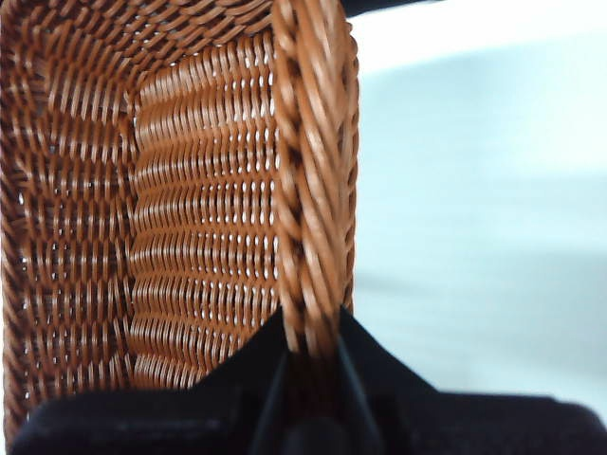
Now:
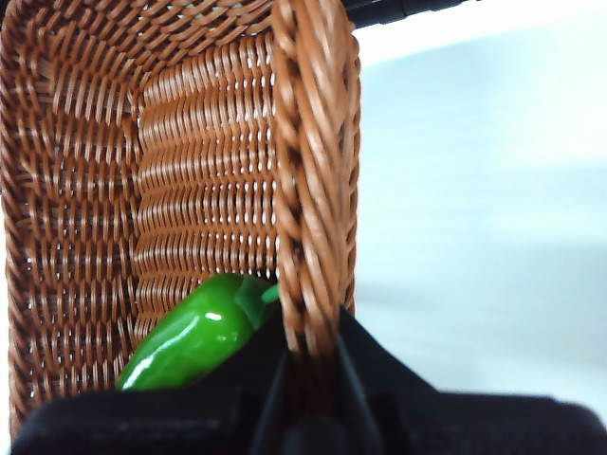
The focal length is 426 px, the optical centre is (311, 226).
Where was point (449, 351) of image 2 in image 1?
[478, 339]
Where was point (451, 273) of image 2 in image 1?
[483, 261]
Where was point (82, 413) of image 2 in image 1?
on the gripper
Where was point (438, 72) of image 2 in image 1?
[476, 58]
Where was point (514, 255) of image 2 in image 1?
[550, 246]
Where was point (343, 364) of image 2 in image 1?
on the gripper
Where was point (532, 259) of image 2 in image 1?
[569, 250]
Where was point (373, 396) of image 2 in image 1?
on the gripper
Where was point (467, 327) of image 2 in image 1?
[497, 316]
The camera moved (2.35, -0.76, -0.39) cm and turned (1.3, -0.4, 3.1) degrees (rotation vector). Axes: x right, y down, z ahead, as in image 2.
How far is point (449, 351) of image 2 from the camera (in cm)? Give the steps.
Same point in image 1: (478, 339)
Lens distortion: small
With the camera's turn undone = (478, 339) rotated by (-1.3, 0.4, -3.1) degrees = (489, 340)
Shift in x = 489 - 449 = 40 px
Pixels from centre = 489 - 311 = 178 px
Depth = (focal length × move right - pixels from centre × move ahead) / shift = (426 × 2.35 - 178 × (-0.39)) / 40 = (1001.1 - (-69.42)) / 40 = 1070.52 / 40 = 26.8 cm
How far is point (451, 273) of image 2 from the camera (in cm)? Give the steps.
Same point in image 1: (483, 261)
Lens distortion: small
With the camera's turn undone = (483, 261) rotated by (-1.3, 0.4, -3.1) degrees = (489, 261)
Shift in x = 489 - 451 = 38 px
Pixels from centre = 489 - 311 = 178 px
Depth = (focal length × move right - pixels from centre × move ahead) / shift = (426 × 2.35 - 178 × (-0.39)) / 38 = (1001.1 - (-69.42)) / 38 = 1070.52 / 38 = 28.2 cm
